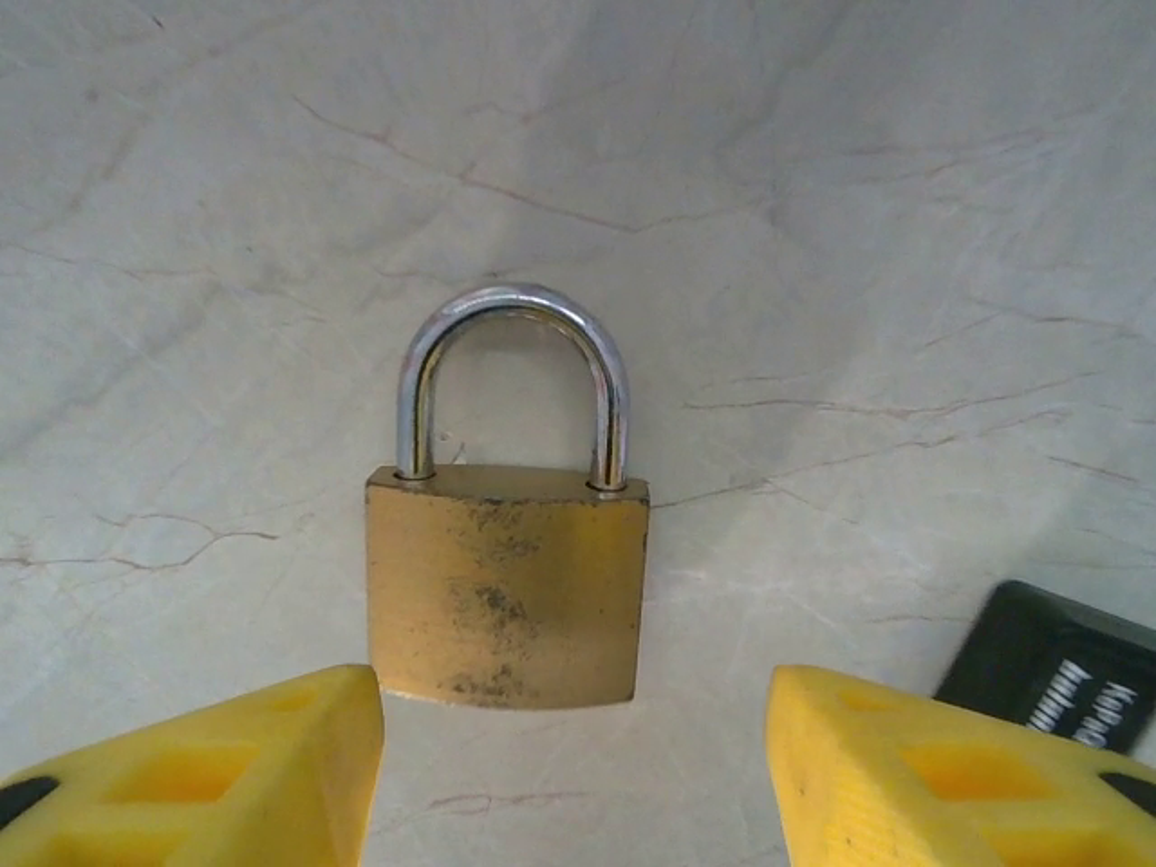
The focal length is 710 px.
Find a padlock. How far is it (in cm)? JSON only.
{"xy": [508, 569], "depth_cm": 11.4}
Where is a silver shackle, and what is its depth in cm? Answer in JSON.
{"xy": [519, 298], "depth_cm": 12.1}
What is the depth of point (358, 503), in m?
0.133
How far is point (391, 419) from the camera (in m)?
0.129
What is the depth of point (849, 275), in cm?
12.0
